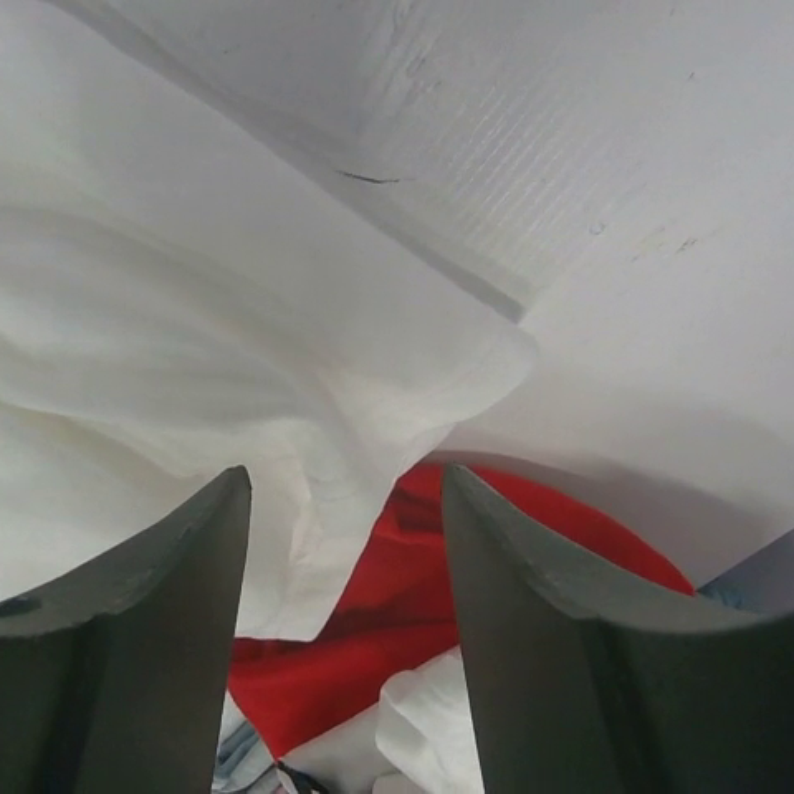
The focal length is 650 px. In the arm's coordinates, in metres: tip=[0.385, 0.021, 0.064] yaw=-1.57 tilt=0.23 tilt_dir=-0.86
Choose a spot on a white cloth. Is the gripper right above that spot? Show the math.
White cloth: at (91, 305)
Spot straight below the gripper: (317, 364)
Offset right in the image: about -0.055 m
Offset up in the image: about 0.025 m
Image right, in the arm's axes = (cos(yaw), sin(yaw)) = (cos(-1.57), sin(-1.57)) = (0.001, -1.000)
Image up, in the arm's axes = (-sin(yaw), cos(yaw)) = (1.000, 0.001)
Move = offset right * image right + offset up * image up = -0.055 * (0.001, -1.000) + 0.025 * (1.000, 0.001) = (0.025, 0.055) m
Target = tip + move = (0.385, 0.021) + (0.025, 0.055) = (0.410, 0.076) m
Length of the move = sqrt(0.025^2 + 0.055^2) = 0.060 m
Lined up (within 0.02 m)? 0.060 >= 0.02, so no
